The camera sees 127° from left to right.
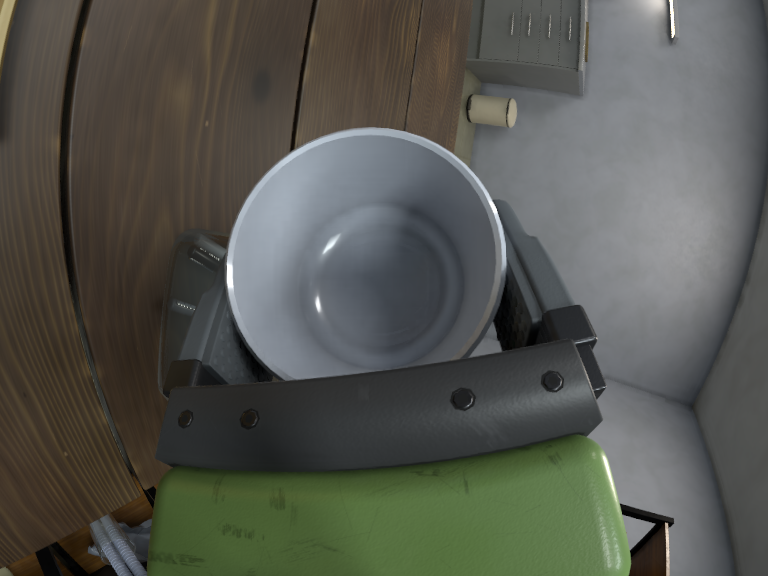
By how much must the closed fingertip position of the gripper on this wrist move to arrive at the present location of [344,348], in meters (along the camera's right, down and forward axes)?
(-0.012, 0.037, 0.017)

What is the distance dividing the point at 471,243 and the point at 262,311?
0.253 feet

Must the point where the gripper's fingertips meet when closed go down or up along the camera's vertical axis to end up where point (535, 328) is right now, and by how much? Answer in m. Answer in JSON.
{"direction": "down", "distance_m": 0.021}

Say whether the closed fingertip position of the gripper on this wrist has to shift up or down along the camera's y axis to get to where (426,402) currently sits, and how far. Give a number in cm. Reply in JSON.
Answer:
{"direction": "down", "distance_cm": 3.2}

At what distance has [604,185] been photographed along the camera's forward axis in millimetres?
2331

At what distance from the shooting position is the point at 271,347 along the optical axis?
0.343ft

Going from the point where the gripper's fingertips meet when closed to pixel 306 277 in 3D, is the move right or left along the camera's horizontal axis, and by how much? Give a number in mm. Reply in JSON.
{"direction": "left", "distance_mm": 29}

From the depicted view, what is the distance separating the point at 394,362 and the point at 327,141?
90 mm

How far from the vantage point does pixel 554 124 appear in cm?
242.0

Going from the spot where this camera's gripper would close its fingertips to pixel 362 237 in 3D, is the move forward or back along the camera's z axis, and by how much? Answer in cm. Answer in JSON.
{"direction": "forward", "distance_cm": 2.8}

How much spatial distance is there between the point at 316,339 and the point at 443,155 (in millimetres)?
91

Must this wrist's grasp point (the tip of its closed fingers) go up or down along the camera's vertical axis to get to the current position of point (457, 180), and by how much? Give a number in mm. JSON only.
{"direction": "up", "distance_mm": 23}

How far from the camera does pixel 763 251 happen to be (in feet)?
4.966

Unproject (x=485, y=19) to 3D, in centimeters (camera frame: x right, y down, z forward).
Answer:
(75.2, -198.8, 195.8)

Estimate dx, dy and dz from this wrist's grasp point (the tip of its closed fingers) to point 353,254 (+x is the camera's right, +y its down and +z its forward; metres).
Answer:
(-0.008, -0.005, 0.027)

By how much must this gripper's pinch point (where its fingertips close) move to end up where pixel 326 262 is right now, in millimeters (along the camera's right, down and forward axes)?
(-21, -1, 28)

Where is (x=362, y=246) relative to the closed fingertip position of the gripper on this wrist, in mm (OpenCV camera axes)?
(-4, -8, 27)

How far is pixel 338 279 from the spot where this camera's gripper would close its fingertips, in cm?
3.1

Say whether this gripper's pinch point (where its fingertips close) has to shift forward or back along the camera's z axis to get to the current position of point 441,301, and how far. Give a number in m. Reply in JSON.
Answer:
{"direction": "forward", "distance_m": 0.019}

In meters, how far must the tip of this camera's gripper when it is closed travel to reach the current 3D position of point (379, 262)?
0.026
